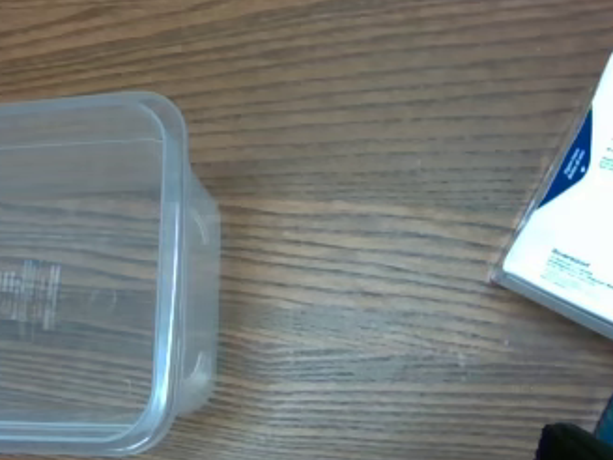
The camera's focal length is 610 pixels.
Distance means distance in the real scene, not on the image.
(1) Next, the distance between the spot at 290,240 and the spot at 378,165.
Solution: 2.3 in
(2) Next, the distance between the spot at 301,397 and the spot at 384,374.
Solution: 1.6 in
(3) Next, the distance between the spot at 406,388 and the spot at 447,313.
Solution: 1.6 in
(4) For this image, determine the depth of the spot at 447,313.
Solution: Roughly 11.5 in from the viewpoint.
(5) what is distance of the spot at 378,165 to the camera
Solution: Somewhere near 12.4 in.
